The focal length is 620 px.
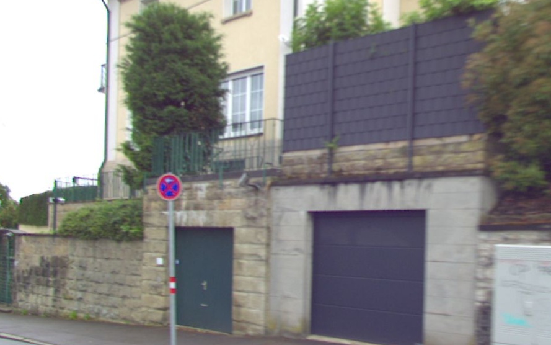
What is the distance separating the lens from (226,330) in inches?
501

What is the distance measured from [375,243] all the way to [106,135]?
61.5 feet

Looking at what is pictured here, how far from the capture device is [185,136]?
16324mm

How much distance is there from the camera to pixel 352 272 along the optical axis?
34.5 ft

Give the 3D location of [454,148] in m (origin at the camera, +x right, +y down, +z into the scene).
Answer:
(2.73, -0.37, 9.27)

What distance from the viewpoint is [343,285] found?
34.8 feet

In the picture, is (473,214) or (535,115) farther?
(473,214)

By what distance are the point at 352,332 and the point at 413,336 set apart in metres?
1.27

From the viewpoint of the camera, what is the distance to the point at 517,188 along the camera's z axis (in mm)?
9024

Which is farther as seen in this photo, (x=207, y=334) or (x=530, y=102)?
(x=207, y=334)

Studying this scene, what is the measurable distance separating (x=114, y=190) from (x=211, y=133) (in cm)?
1077

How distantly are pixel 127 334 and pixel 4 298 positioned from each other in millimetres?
9989

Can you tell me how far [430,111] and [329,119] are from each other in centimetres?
210

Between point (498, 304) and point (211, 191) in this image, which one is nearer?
point (498, 304)

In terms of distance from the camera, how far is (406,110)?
33.3 ft

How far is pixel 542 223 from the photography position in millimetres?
7825

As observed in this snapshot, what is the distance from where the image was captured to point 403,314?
9637 mm

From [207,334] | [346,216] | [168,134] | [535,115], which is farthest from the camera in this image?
[168,134]

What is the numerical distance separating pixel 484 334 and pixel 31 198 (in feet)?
108

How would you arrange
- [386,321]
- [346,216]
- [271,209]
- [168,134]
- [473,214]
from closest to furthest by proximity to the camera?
[473,214] < [386,321] < [346,216] < [271,209] < [168,134]

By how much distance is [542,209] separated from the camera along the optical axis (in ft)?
26.9

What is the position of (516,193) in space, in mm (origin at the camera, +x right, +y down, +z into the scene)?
(3579, 279, 8852)

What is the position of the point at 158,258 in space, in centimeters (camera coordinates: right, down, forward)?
(-260, 190, 1433)
